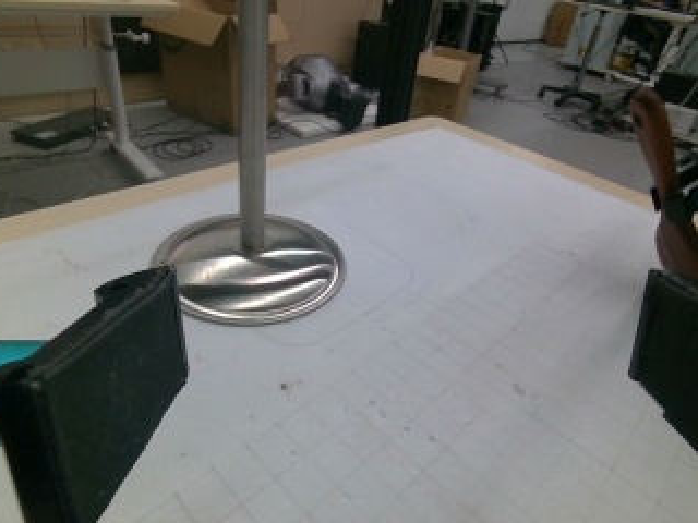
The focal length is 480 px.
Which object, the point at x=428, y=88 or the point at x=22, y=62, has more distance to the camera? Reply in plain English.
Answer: The point at x=428, y=88 is further.
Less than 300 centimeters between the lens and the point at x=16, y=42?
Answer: yep
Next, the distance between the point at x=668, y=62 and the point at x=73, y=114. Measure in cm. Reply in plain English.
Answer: Around 384 centimeters.
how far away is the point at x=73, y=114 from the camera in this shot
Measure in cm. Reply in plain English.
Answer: 213 centimeters, roughly.
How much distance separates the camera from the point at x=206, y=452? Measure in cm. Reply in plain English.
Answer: About 24 centimeters.
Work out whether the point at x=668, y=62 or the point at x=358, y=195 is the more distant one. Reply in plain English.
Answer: The point at x=668, y=62, by depth.
